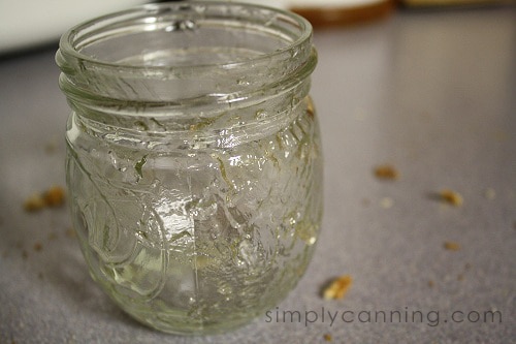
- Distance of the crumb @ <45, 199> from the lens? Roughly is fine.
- The depth is 29 cm.
